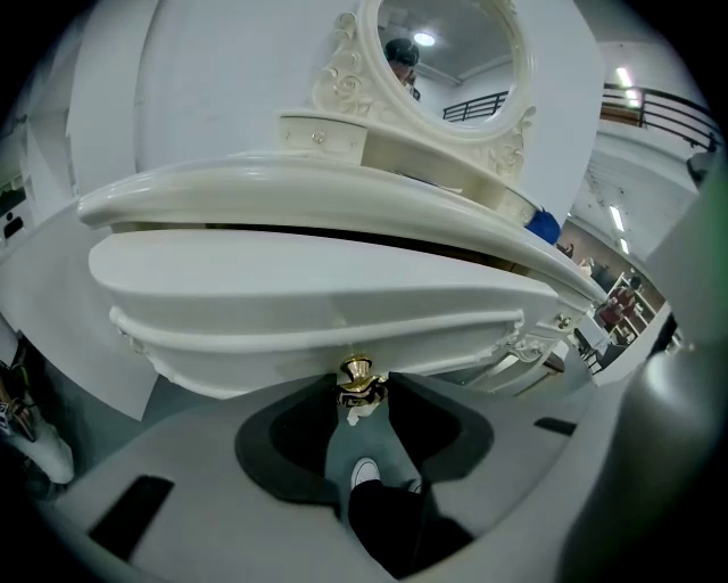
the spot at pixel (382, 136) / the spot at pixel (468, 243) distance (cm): 31.6
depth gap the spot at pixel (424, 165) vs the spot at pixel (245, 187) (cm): 30.0
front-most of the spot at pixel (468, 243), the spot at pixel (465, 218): spot at pixel (465, 218)
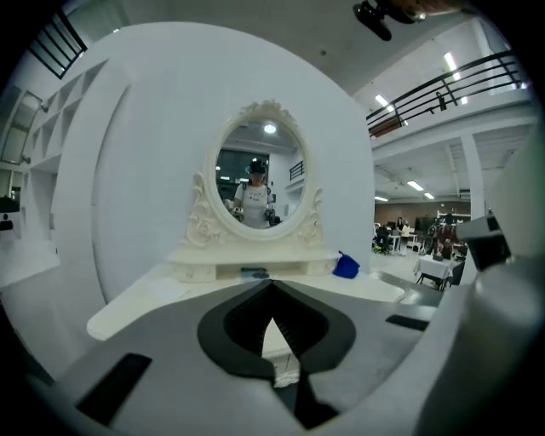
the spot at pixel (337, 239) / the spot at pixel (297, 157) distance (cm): 52.9
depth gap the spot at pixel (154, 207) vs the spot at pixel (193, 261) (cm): 7.3
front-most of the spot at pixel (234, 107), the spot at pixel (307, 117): spot at pixel (234, 107)
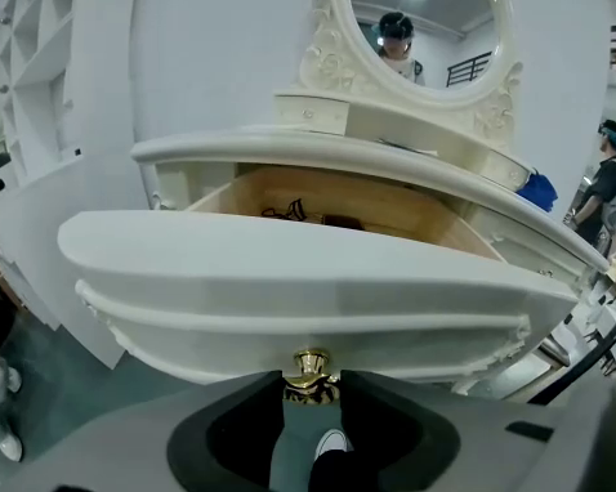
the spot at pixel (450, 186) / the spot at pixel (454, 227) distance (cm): 6.5
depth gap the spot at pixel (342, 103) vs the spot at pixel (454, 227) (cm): 17.0
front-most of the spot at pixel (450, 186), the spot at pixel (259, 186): spot at pixel (450, 186)
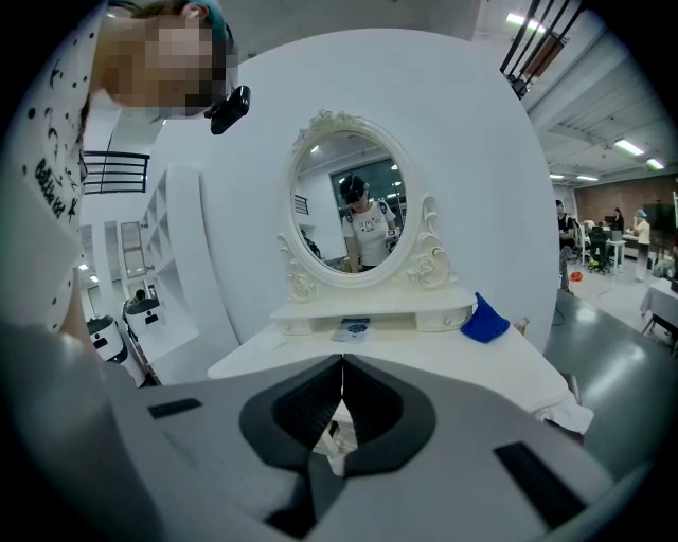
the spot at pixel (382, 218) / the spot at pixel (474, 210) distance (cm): 32.3
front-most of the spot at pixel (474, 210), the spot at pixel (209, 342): spot at pixel (474, 210)
